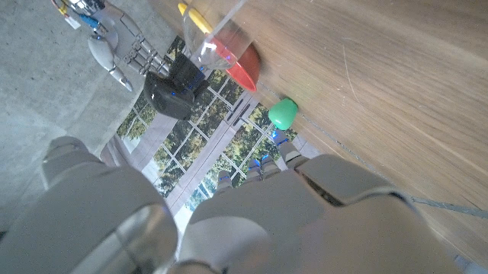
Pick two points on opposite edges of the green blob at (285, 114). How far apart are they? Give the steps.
Actual size ≈ 5.9 cm
Edges: (275, 105), (292, 121)
Size in the image = √((292 - 275)² + (121 - 105)²) = 23 px
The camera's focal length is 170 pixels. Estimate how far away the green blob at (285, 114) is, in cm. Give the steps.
Distance = focal length × actual size / size in the image = 170 × 5.9 / 23 = 43.6 cm
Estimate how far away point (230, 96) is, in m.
0.873
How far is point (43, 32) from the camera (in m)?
0.691
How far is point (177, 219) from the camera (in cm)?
84.0
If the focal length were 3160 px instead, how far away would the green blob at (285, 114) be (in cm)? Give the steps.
Distance = focal length × actual size / size in the image = 3160 × 5.9 / 23 = 810.6 cm
